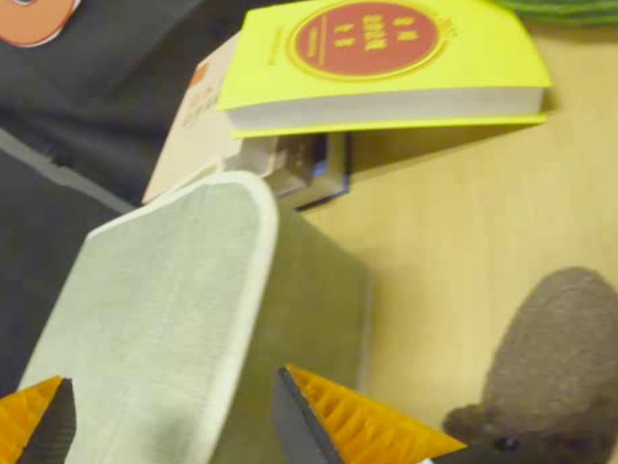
From where the picture was taken, the yellow book located at 386,61 is about thirty-three centimetres away.
In this photo, of the cardboard box located at 207,128 and pixel 333,32, the more distant one is the cardboard box located at 207,128.
Seen from the camera, pixel 472,435 lies at a depth of twenty-two centimetres.
The range from the camera to pixel 465,270 is thirty centimetres.
Pixel 531,213 sits twenty-eight centimetres from the camera.
The depth at pixel 331,18 is thirty-eight centimetres.
Relative to the camera, pixel 318,120 sits at a depth of thirty-four centimetres.
